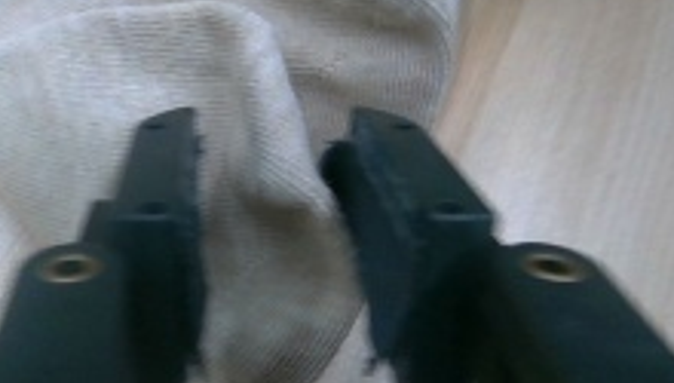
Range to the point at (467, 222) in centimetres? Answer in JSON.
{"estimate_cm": 7.9}
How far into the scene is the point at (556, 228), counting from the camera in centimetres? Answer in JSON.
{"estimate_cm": 14.7}
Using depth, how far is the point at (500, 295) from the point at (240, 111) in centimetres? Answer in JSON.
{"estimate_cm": 5.0}
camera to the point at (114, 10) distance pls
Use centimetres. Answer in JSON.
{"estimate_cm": 10.9}
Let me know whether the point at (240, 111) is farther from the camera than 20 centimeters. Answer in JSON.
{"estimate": false}
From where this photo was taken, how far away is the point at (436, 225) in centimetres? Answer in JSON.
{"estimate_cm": 7.8}
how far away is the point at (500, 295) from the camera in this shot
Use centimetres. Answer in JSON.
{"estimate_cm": 7.5}
